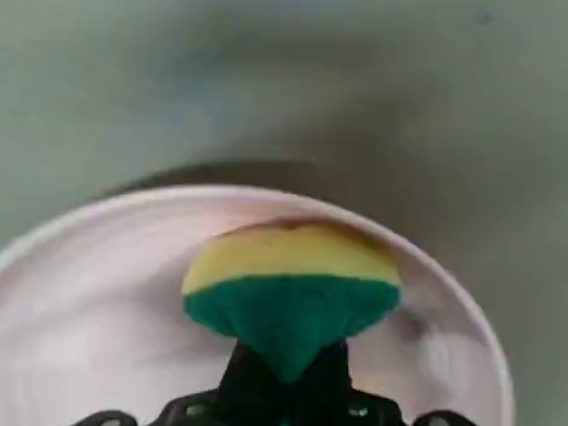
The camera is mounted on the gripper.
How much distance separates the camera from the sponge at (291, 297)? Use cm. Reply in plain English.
The sponge at (291, 297) has a depth from the camera of 13.3 centimetres.
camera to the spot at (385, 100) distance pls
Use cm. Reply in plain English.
The spot at (385, 100) appears at a camera distance of 14.2 centimetres.
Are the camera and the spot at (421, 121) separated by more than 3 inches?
Yes.
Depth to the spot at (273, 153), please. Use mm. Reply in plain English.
In camera coordinates, the spot at (273, 153) has a depth of 150 millimetres.
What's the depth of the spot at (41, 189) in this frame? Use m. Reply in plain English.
The camera sees the spot at (41, 189) at a depth of 0.158 metres.
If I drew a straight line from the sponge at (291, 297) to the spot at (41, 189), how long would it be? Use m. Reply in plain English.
The distance separating the sponge at (291, 297) and the spot at (41, 189) is roughly 0.090 metres.
